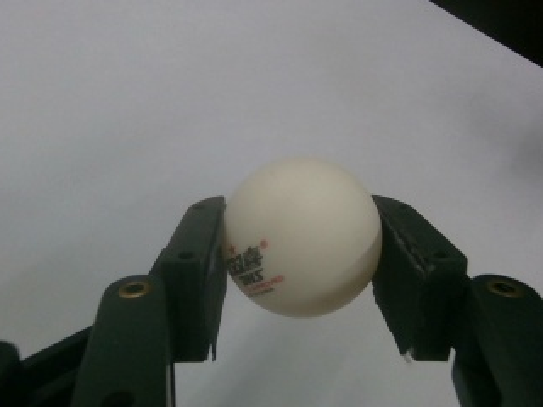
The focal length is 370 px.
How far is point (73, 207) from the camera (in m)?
0.193
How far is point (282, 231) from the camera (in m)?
0.071
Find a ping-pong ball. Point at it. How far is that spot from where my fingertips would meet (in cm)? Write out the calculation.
Where the fingertips would meet: pixel (292, 228), depth: about 11.4 cm
Ping-pong ball: pixel (302, 221), depth: about 7.1 cm
Forward = object depth - fingertip depth = 7.1 - 11.4 = -4.3 cm
Right of the fingertips: about -0.2 cm
Down from the fingertips: about -0.4 cm
Total distance = sqrt(forward^2 + right^2 + down^2) = sqrt((-4.3)^2 + (-0.2)^2 + (-0.4)^2) = 4.3 cm
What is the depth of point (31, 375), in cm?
6.3
